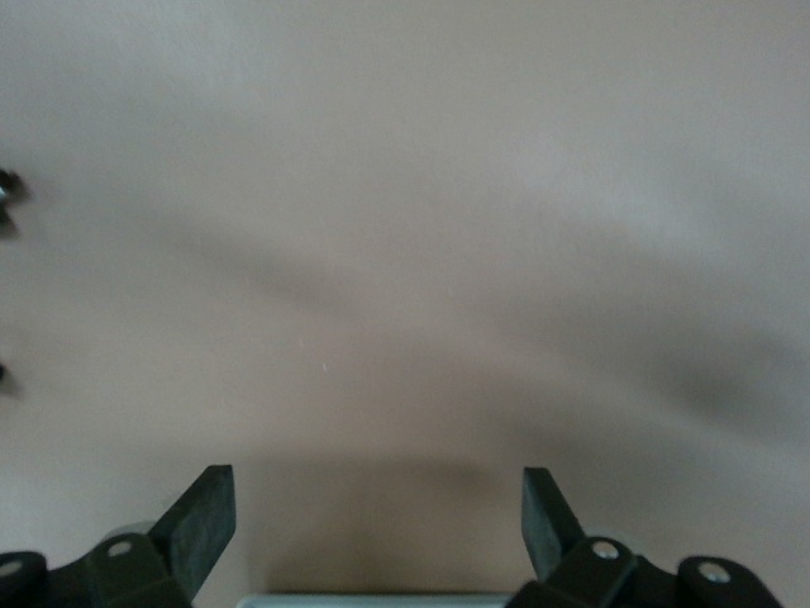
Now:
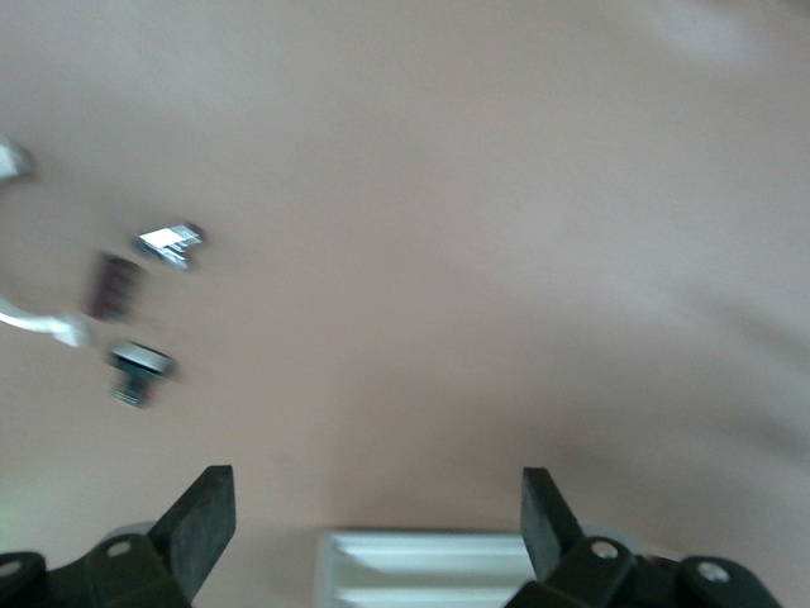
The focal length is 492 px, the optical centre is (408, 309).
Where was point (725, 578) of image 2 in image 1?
on the gripper
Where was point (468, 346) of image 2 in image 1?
[425, 342]
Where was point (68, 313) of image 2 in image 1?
out of view
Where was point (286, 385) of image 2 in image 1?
[165, 400]
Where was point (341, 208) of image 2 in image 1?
[219, 135]
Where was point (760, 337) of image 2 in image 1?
out of view
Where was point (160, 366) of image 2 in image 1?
out of view
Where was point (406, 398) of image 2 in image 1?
[338, 417]
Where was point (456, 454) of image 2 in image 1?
[414, 493]
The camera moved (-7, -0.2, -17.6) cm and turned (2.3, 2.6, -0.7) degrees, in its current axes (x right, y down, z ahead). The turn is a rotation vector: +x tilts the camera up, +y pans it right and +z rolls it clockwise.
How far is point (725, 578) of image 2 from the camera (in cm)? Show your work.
Match in image 1: it moves with the camera, so can't triangulate
Depth by eye ≈ 9.4 cm
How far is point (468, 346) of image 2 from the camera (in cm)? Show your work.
Match in image 1: (425, 342)
Lens distortion: small
With the camera's turn undone = (425, 342) rotated by (-2.3, -2.6, 0.7) degrees = (402, 362)
Parallax in x = 402 - 468 = -66 px
Pixels from centre = 402 - 408 = -6 px
Depth = (focal length * move right - pixels from centre * move ahead) / parallax = (492 * (-7) - (-6) * (-17.6)) / (-66) = (-3444 - 105.6) / (-66) = -3549.6 / (-66) = 53.8 cm
